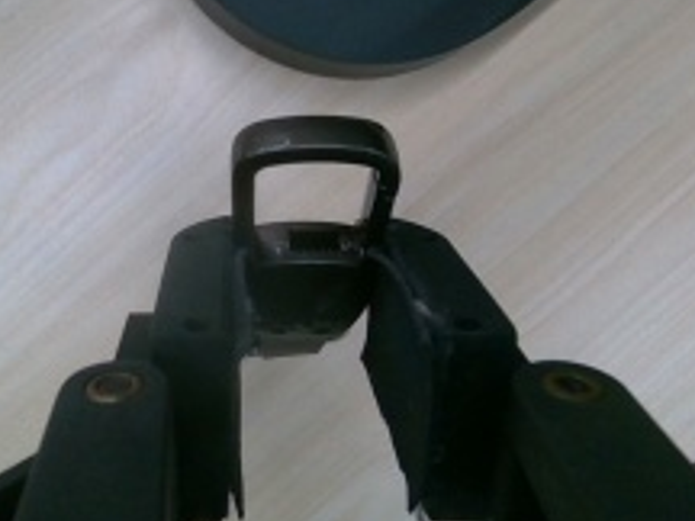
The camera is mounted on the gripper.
Question: Does the camera see the spot at pixel x=85, y=246 at a greater distance than the spot at pixel x=448, y=329?
Answer: Yes

Question: Is the spot at pixel x=326, y=278 farther from the camera than the spot at pixel x=548, y=40, or is it the other way around? Answer in a sentence.
Answer: The spot at pixel x=548, y=40 sits farther back.

Question: How much distance separates the camera from the spot at pixel x=133, y=117? A rough figure will do. Tell me briefly.
Answer: Looks like 9 inches.

Question: i need the depth for the spot at pixel x=632, y=91
A rough figure will do. Tell me briefly.
Answer: About 11 inches.

Question: What's the range from the camera to the spot at pixel x=667, y=110? A rough figure will do. Tell me briefly.
Answer: Close to 11 inches.

